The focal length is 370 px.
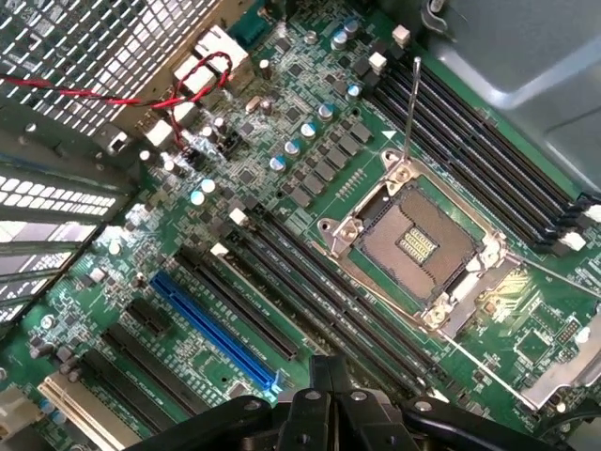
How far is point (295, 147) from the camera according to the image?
21.0 centimetres

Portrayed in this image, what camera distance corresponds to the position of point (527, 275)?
21.7 cm

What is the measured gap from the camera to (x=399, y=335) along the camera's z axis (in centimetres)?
21.3

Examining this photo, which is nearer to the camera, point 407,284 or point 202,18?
point 202,18

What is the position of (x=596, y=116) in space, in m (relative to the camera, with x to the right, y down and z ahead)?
(0.141, -0.054, 0.173)

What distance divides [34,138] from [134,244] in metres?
0.08

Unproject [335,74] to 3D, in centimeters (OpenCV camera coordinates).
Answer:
(2.1, -9.2, 22.0)

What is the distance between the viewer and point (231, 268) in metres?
0.21

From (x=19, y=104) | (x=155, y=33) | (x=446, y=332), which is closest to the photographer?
(x=19, y=104)

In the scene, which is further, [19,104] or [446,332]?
[446,332]

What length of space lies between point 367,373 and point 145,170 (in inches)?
6.97

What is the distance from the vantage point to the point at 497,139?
214 mm

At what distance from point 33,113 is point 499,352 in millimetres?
262

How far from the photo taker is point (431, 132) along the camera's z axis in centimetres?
21.6

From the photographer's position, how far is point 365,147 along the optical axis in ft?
0.72

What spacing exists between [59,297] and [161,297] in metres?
0.06

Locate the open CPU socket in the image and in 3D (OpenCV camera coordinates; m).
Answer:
[412,239], at (0.066, 0.005, 0.217)

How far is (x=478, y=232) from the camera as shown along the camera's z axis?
218mm
